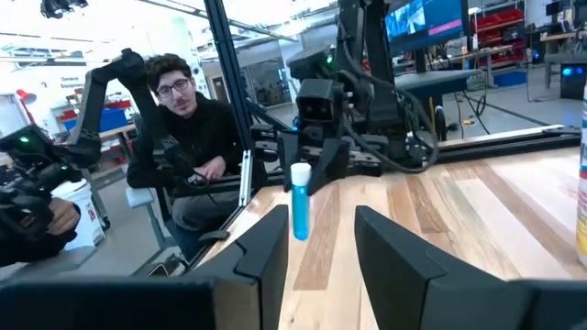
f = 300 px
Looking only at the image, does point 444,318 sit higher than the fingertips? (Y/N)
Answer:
N.
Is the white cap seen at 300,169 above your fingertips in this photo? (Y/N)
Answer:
Y.
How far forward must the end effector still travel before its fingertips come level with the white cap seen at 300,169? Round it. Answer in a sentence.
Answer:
The approach depth from the fingertips to the white cap seen at 300,169 is about 0.21 m.
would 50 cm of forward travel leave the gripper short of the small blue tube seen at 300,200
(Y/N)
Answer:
N
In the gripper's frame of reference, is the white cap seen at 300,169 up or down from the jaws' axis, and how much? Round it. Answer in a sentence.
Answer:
The gripper's vertical error to the white cap seen at 300,169, expressed in its own frame, is 0.06 m down.
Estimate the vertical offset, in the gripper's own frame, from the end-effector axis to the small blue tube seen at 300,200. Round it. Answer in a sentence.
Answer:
The gripper's vertical error to the small blue tube seen at 300,200, expressed in its own frame, is 0.10 m down.
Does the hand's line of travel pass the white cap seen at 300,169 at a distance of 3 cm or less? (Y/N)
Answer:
N
